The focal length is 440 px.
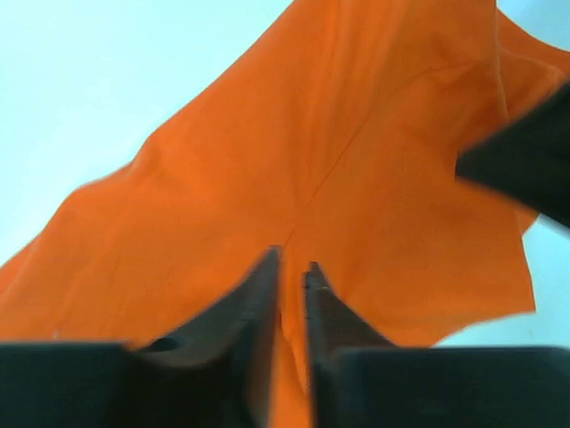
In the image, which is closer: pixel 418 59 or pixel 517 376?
pixel 517 376

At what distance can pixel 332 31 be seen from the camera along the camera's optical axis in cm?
23.1

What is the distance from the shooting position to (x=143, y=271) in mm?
224

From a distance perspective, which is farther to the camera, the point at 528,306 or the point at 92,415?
the point at 528,306

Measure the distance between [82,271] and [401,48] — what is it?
20.3 centimetres

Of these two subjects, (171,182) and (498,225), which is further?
(498,225)

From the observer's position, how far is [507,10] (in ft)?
0.843

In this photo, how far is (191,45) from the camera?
8.98 inches

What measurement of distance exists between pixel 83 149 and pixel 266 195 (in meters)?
0.094

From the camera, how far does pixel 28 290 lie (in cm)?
21.5

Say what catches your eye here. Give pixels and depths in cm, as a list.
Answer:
- orange t-shirt (339,145): 23.7 cm
- bench (83,45): 22.0 cm

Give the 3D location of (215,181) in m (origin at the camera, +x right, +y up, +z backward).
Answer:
(-0.035, 0.016, -0.225)

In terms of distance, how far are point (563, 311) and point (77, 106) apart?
0.318m

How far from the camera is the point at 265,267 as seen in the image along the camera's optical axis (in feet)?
0.449

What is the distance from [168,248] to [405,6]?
0.583 feet

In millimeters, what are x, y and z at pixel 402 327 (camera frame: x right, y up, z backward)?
(68, -66, -247)

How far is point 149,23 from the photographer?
22.4cm

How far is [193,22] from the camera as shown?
0.227m
